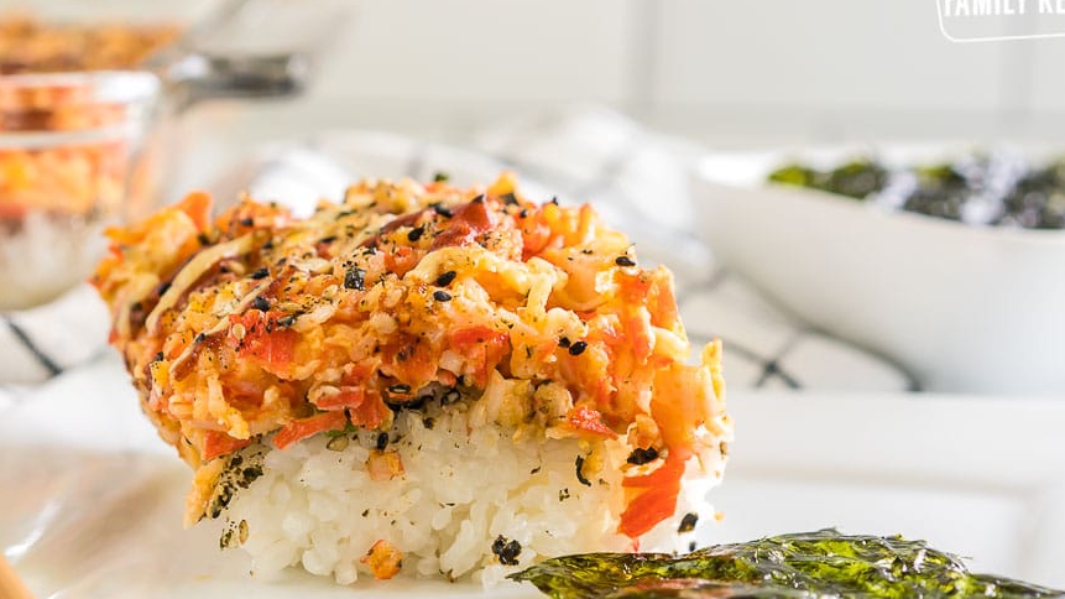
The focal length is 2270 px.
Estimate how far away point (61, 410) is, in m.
0.37
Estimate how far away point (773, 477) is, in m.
0.35
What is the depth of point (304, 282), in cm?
31.7
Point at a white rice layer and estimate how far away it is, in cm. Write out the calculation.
Location: (440, 500)
Edges: (209, 514), (716, 478)
Apparent span = sqrt((716 - 209)**2 + (514 - 478)**2) = 508 px
Physical span ~ 7.1 cm
Distance from the camera = focal length * physical span / apparent span = 2270 * 7.1 / 508 = 31.7 cm
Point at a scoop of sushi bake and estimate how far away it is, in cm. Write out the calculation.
Location: (418, 380)
Edges: (111, 327), (730, 433)
Apparent span = sqrt((730 - 111)**2 + (433 - 327)**2) = 628 px
Physical span ~ 8.7 cm
Distance from the camera = focal length * physical span / apparent span = 2270 * 8.7 / 628 = 31.4 cm
